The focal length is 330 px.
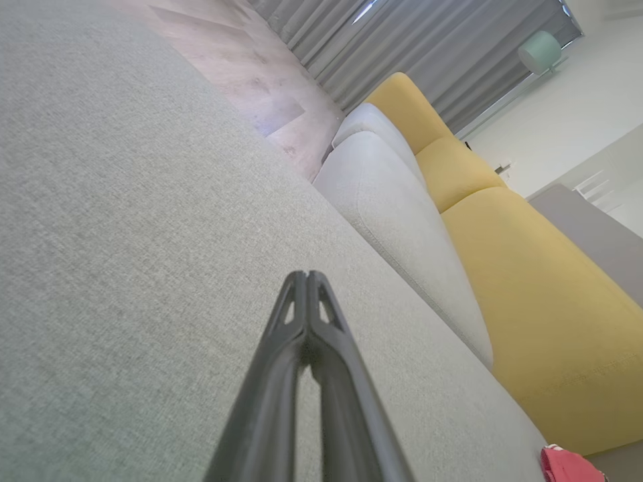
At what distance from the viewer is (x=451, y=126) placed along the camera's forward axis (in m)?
3.470

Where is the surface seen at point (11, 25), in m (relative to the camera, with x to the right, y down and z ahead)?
(-0.206, -0.145, 0.200)

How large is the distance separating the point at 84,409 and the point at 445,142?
267.7cm

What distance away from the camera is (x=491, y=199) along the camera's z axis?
149.9 centimetres

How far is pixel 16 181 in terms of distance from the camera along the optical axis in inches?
5.57

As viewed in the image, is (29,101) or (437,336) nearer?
(29,101)

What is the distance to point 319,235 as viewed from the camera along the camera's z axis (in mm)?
332

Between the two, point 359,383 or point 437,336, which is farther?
point 437,336

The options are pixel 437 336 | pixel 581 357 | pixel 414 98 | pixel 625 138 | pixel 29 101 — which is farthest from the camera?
pixel 414 98

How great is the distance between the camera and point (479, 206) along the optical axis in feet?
4.978

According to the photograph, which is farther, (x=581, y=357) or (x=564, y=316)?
(x=564, y=316)

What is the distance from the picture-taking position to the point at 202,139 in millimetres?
280

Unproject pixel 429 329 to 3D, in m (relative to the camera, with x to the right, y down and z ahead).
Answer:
(0.136, 0.113, 0.415)

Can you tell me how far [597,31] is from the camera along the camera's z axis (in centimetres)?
280.0

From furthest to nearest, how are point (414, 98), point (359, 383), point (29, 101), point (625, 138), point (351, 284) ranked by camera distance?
point (414, 98) > point (625, 138) > point (351, 284) > point (29, 101) > point (359, 383)

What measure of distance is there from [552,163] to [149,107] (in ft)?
7.207

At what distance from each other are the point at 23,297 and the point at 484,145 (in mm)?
3085

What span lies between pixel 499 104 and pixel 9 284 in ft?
12.435

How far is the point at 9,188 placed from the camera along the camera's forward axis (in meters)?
0.137

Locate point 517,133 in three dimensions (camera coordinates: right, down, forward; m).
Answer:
(1.438, -0.791, 2.477)

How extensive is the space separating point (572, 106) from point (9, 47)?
2817 millimetres

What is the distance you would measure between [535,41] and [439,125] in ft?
3.708

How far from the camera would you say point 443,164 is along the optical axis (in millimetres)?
2147
